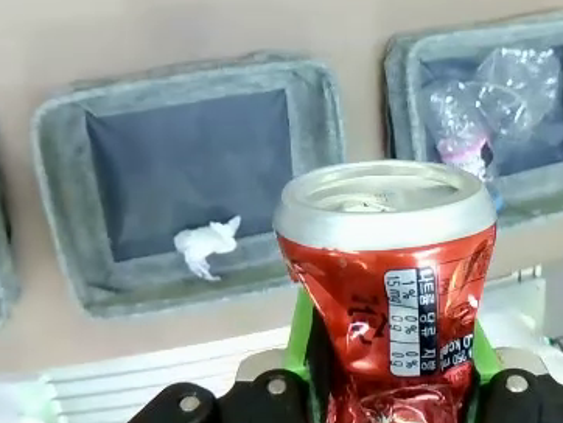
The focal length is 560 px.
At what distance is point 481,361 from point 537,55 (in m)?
0.58

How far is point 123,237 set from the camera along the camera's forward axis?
590 mm

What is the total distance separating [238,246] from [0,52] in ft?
1.08

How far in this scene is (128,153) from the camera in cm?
56.5

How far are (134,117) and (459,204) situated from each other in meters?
0.49

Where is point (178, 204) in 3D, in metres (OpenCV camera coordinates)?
(-0.110, -0.007, 0.591)

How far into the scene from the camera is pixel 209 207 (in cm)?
59.9

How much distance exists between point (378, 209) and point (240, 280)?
0.50 m

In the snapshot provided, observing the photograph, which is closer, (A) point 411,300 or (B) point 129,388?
(A) point 411,300

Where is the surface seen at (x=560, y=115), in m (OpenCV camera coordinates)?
(0.352, -0.119, 0.645)

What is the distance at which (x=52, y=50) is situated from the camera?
1.725ft

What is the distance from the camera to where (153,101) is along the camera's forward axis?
55.2 centimetres

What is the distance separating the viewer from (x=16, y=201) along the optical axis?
56.2 cm

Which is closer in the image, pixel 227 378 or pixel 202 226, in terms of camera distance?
pixel 202 226

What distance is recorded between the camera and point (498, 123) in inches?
23.42

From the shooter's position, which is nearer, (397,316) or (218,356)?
(397,316)

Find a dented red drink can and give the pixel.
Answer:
[384,310]

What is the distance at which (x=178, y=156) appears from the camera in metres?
0.58
